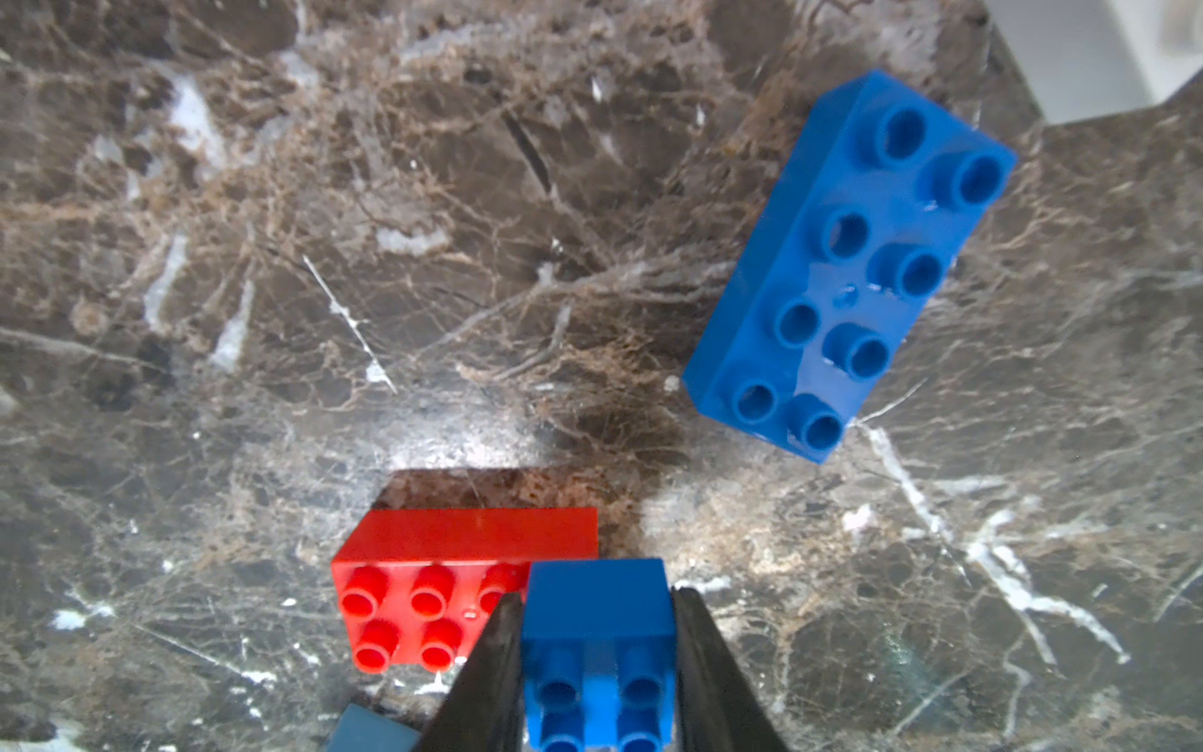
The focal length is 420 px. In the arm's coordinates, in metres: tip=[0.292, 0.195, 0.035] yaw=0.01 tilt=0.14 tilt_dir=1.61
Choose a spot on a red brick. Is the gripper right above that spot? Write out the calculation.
Red brick: at (454, 548)
Spot straight below the gripper: (602, 614)
Gap right in the image ≈ -0.037 m
Gap up in the image ≈ 0.006 m
Image right, in the arm's axes = (cos(yaw), sin(yaw)) = (cos(0.01), sin(0.01)) = (1.000, 0.010)
Image up, in the arm's axes = (-sin(yaw), cos(yaw)) = (-0.010, 1.000)
Move = gap right · image right + gap up · image up = -0.037 · (1.000, 0.010) + 0.006 · (-0.010, 1.000) = (-0.037, 0.006) m
Target = tip + move = (0.292, 0.195) + (-0.037, 0.006) = (0.255, 0.201) m
Length of the move = √((-0.037)² + 0.006²) = 0.037 m
Lined up (within 0.02 m)? 0.037 ≥ 0.02, so no
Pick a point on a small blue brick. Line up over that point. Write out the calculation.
Small blue brick: at (598, 597)
Spot straight below the gripper: (602, 614)
Gap right in the image ≈ -0.001 m
Gap up in the image ≈ 0.008 m
Image right, in the arm's axes = (cos(yaw), sin(yaw)) = (cos(0.01), sin(0.01)) = (1.000, 0.010)
Image up, in the arm's axes = (-sin(yaw), cos(yaw)) = (-0.010, 1.000)
Move = gap right · image right + gap up · image up = -0.001 · (1.000, 0.010) + 0.008 · (-0.010, 1.000) = (-0.001, 0.008) m
Target = tip + move = (0.292, 0.195) + (-0.001, 0.008) = (0.291, 0.203) m
Length of the move = √((-0.001)² + 0.008²) = 0.008 m
Lined up before moving (within 0.02 m)? 0.008 < 0.02, so yes
